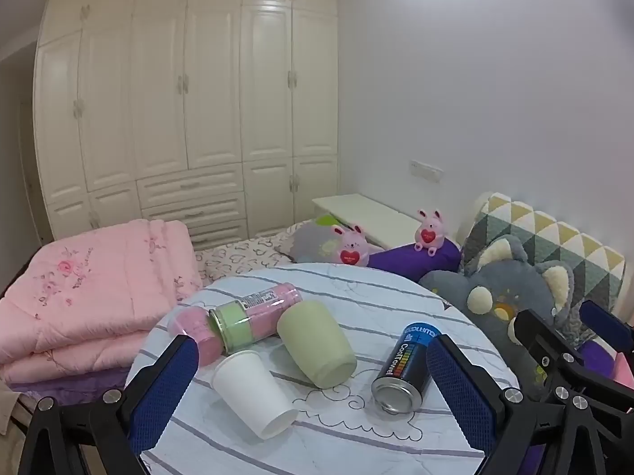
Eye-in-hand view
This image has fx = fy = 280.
<question>To widen the gap between the small pink cup at x=191, y=321 and the pale green cup at x=312, y=337, which way in the picture should the small pink cup at x=191, y=321 be slid, right or left?</question>
<answer>Left</answer>
<question>If the arm on the image's right takes whichever of the two is further right, which does it take, the small pink cup at x=191, y=321 or the pale green cup at x=312, y=337?</question>
<answer>The pale green cup</answer>
